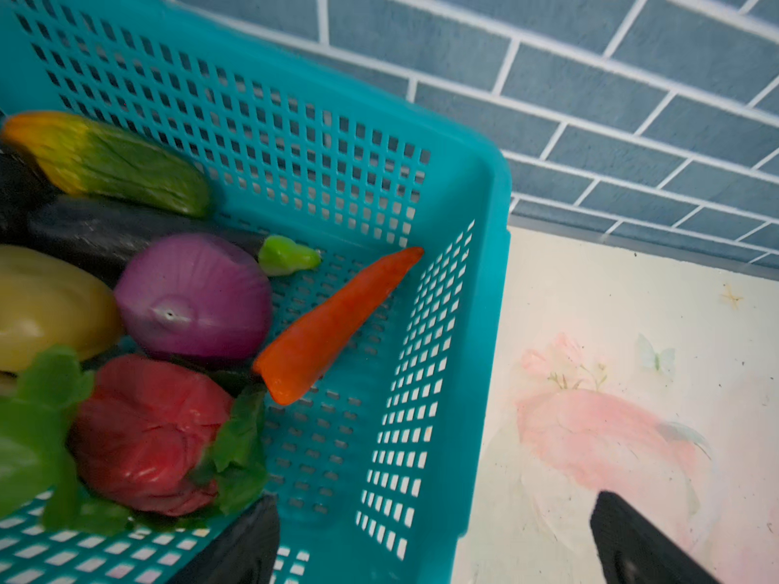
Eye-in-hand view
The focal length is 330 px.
**Question:** Up or down, and how much, to bring the fingers in line with the purple onion in the wrist camera picture (mm)? A rough figure will do.
**Answer:** 23 mm up

**Question:** How far left or right, up or down, and forward or back must the fingertips move to reach the teal basket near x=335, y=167 (mm)? A rough figure will do.
**Answer:** 67 mm left; 74 mm up; 189 mm forward

**Question:** closer to the fingers: the food near x=95, y=159 or the orange carrot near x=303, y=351
**Answer:** the orange carrot

**Question:** What is the depth gap between the gripper fingertips and the purple onion, along the approach direction only (mm)? A rough figure will do.
**Answer:** about 99 mm

